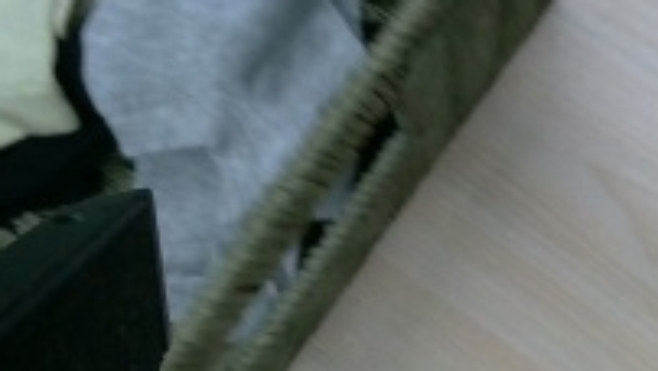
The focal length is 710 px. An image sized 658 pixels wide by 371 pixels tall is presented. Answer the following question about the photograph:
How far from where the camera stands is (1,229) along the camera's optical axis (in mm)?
283

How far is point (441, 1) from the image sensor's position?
14.3 centimetres

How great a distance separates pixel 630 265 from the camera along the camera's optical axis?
0.773 feet

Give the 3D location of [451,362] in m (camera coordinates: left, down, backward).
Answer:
(-0.043, 0.062, -0.246)

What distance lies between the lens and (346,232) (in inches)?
7.52

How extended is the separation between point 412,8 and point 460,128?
120 mm

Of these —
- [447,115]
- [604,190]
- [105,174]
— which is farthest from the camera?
[105,174]

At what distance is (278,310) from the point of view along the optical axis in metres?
0.188

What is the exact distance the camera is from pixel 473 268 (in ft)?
0.813

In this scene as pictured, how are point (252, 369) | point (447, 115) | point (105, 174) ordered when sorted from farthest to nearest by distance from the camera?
point (105, 174)
point (447, 115)
point (252, 369)

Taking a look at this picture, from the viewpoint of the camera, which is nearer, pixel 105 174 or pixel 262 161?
pixel 262 161

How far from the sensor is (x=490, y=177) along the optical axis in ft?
0.821

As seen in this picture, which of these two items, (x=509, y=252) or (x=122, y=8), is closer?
(x=122, y=8)

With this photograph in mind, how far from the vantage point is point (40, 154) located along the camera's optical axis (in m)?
0.258

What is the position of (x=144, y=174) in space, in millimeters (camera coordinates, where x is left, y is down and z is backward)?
(60, -4, -249)

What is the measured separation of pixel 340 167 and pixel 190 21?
0.093 m

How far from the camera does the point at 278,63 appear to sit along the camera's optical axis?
0.222 m

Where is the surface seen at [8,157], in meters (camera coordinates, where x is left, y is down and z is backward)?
(0.108, -0.010, -0.261)

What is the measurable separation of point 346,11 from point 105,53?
0.074 metres

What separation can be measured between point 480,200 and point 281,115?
0.077 metres

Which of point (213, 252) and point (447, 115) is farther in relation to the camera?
point (213, 252)

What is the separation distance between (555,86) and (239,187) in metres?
0.117

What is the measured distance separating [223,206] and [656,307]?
0.153 metres
